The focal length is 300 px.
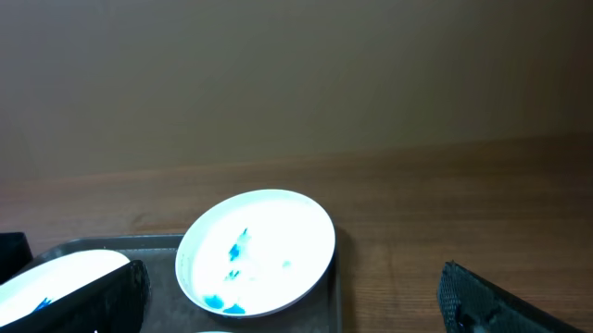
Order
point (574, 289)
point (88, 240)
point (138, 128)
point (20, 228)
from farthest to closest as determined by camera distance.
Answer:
point (138, 128), point (20, 228), point (88, 240), point (574, 289)

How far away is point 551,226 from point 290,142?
1.404 ft

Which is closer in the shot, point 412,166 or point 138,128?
point 412,166

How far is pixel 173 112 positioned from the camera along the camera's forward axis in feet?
1.995

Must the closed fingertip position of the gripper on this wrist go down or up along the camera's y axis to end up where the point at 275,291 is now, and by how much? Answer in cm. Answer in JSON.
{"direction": "down", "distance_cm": 9.4}

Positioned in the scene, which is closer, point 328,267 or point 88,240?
point 328,267

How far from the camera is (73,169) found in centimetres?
68.9

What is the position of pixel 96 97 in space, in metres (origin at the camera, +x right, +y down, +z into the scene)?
(-0.401, -0.138, 0.606)

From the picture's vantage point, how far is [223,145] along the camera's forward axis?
0.633 metres

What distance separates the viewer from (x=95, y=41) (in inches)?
21.92

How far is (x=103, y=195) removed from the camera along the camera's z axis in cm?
58.3

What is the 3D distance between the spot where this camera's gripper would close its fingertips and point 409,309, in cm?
23.4

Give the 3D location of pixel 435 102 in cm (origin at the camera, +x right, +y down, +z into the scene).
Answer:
(26.5, -11.9, 56.2)

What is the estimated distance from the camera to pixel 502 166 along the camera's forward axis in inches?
19.25

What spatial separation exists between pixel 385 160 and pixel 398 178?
0.226 ft

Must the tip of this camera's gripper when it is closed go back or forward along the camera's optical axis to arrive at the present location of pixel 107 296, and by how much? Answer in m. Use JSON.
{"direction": "back", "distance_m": 0.020}

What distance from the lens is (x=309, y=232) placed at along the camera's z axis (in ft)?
1.187

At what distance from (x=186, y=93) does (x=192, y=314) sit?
0.424m

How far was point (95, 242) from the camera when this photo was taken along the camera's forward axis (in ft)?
1.394

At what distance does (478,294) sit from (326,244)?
26.1 centimetres

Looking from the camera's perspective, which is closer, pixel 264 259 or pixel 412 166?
pixel 264 259

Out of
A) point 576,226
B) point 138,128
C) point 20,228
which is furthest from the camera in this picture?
point 138,128

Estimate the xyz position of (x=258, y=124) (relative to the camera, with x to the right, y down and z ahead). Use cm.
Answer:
(-7.2, -8.3, 60.6)

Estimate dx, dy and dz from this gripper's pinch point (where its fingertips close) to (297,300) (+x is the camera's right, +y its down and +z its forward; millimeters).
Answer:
(4, 90, 182)

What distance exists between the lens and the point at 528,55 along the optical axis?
1.685 feet

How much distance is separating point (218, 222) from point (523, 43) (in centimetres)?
57.5

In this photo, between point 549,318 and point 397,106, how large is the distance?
1.799ft
